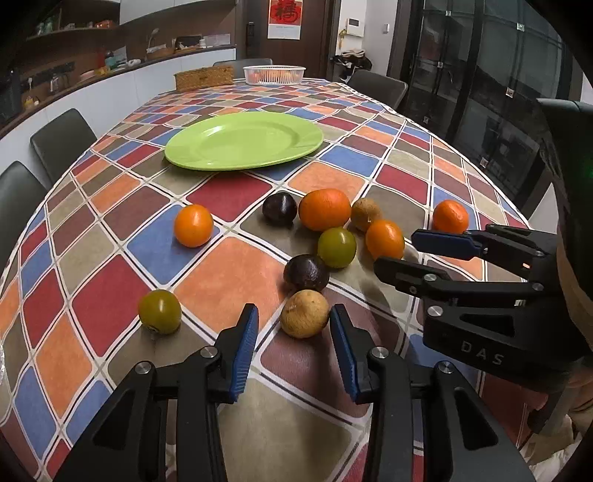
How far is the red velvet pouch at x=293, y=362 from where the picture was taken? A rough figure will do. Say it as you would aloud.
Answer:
Not in this picture
Locate a small orange with one point.
Answer:
x=384, y=240
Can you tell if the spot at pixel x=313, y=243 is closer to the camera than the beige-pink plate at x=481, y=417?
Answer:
Not in the image
What's the z-distance of the empty green plate at x=243, y=141 from the camera? A rough figure will do. Say it as you would aloud.
Answer:
Twenty-nine centimetres
Give me the depth of the green fruit at x=160, y=312. A rough figure will do. Say it as you would aloud.
Answer:
Eleven centimetres
Is it the white basket or the spot at pixel x=214, y=336 that's closer to the camera?
Answer:
The spot at pixel x=214, y=336
